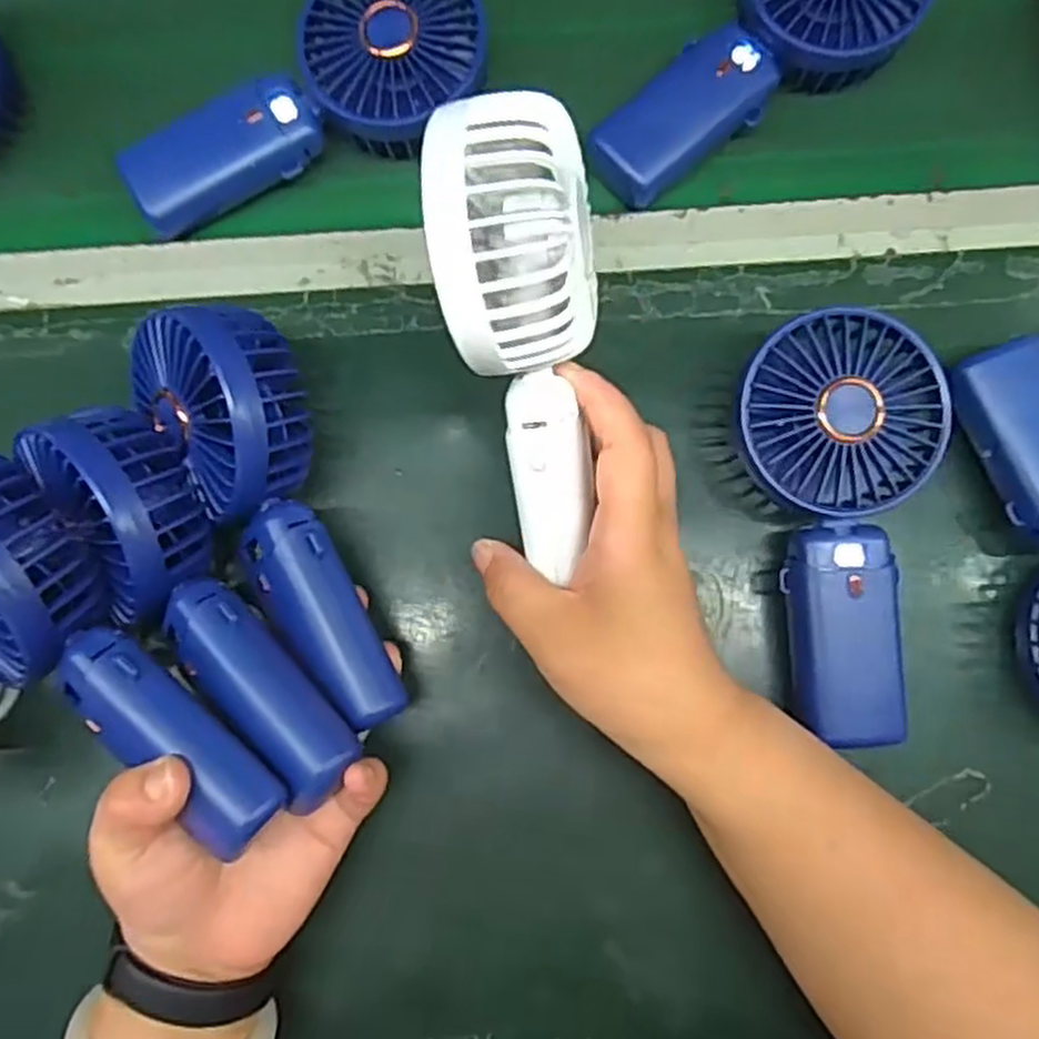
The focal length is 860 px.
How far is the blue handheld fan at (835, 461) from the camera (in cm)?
37.3
